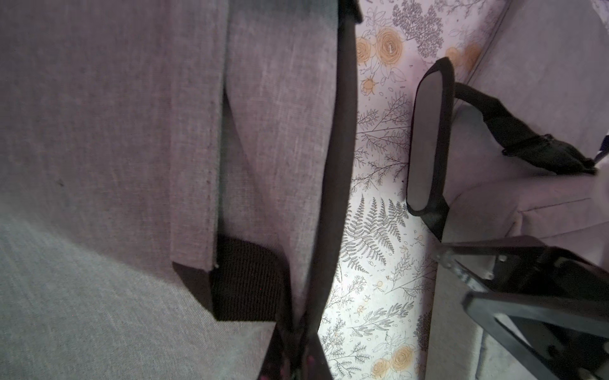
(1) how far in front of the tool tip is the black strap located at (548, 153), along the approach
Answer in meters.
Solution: around 0.193 meters
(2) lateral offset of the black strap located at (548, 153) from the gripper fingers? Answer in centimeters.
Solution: right: 30.9 centimeters
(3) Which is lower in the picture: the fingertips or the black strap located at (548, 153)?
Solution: the fingertips
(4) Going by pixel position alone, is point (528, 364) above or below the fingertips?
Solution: below
